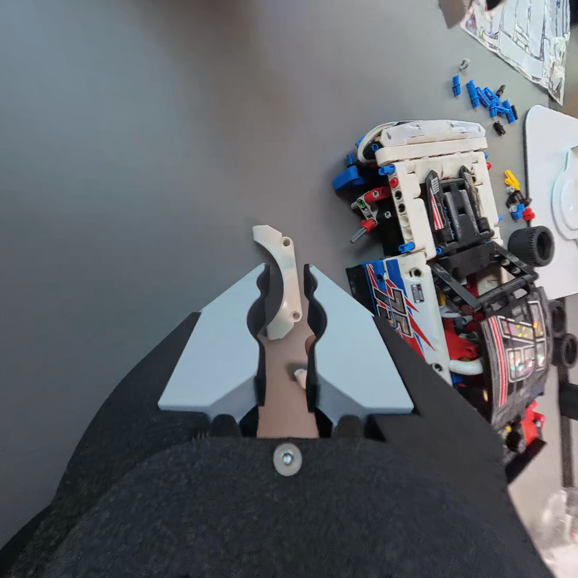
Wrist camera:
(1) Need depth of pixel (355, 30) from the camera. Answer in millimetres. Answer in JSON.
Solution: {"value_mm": 184}
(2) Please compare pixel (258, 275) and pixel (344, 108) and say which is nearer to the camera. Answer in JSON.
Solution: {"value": "pixel (258, 275)"}
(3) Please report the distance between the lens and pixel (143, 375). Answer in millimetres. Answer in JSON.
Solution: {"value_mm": 70}
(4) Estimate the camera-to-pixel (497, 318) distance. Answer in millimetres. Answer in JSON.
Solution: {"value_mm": 141}
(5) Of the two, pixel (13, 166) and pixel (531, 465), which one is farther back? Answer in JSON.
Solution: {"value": "pixel (531, 465)"}
